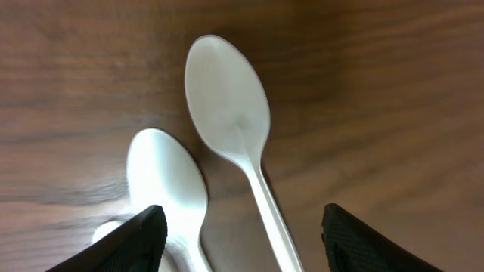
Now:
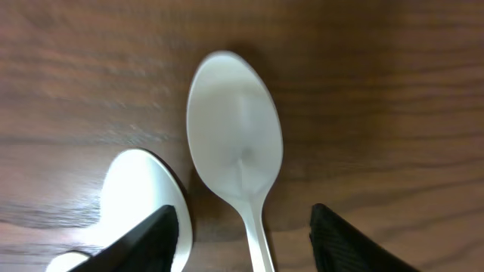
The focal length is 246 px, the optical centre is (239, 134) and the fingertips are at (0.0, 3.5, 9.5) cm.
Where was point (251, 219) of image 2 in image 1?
[253, 171]
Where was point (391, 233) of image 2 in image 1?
[374, 170]
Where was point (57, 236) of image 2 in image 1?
[96, 210]
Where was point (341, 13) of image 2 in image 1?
out of view
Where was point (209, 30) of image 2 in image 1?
[192, 20]
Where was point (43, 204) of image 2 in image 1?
[81, 185]
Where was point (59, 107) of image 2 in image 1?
[80, 103]
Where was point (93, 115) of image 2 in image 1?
[109, 105]
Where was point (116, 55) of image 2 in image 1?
[119, 53]
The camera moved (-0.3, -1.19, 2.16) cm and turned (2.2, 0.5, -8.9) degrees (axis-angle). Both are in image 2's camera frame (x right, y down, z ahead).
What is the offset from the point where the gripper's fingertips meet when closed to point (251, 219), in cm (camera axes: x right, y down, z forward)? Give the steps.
Same point in image 1: (253, 171)
Lens distortion: small
With the camera's turn undone = (253, 171) rotated by (-2.2, -0.5, 8.9) degrees = (244, 182)
Shift in y = 182 − 219 = -37 px
Pixels from centre = 182 − 134 = 48 px
Depth = (focal length × move down − pixels from centre × move ahead) / shift = (246 × (-1.19) − 48 × 2.16) / (-37) = (-292.74 − 103.68) / (-37) = -396.42 / (-37) = 10.7 cm
Right of the camera = (x − centre x) × depth / focal length = (251 − 239) × 10.7 / 246 = 0.5 cm
Down from the camera = (y − centre y) × depth / focal length = (219 − 134) × 10.7 / 246 = 3.7 cm
From the fingertips = (right, down, depth) − fingertips = (0.5, 3.7, 10.7) − (0.0, 3.5, 9.5) = (0.5, 0.2, 1.2) cm
Between the fingers? maybe
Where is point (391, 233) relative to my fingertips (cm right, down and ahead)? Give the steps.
Same point in image 1: (374, 170)
Lens distortion: small
With the camera's turn undone = (374, 170) rotated by (-2.2, -0.5, 8.9) degrees = (364, 200)
Shift in y = 200 − 233 = -33 px
Pixels from centre = 200 − 134 = 66 px
Depth = (focal length × move down − pixels from centre × move ahead) / shift = (246 × (-1.19) − 66 × 2.16) / (-33) = (-292.74 − 142.56) / (-33) = -435.3 / (-33) = 13.2 cm
Right of the camera = (x − centre x) × depth / focal length = (391 − 239) × 13.2 / 246 = 8.2 cm
Down from the camera = (y − centre y) × depth / focal length = (233 − 134) × 13.2 / 246 = 5.3 cm
From the fingertips = (right, down, depth) − fingertips = (8.2, 5.3, 13.2) − (0.0, 3.5, 9.5) = (8.2, 1.8, 3.7) cm
Between the fingers? no
